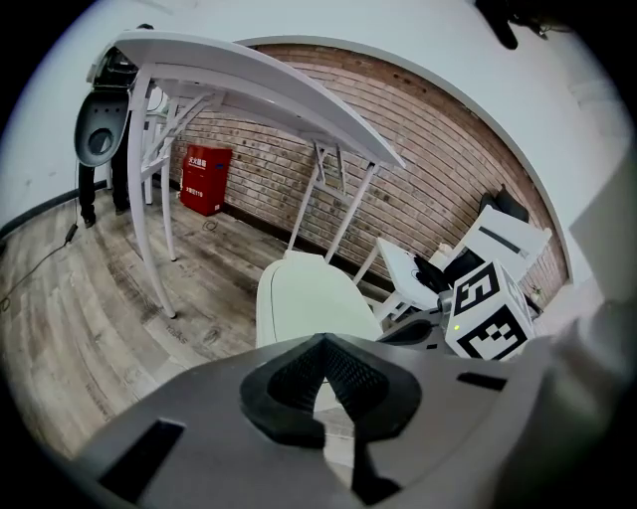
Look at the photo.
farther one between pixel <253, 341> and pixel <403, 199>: pixel <403, 199>
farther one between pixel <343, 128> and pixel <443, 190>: pixel <443, 190>
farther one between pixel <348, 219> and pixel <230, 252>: pixel <230, 252>
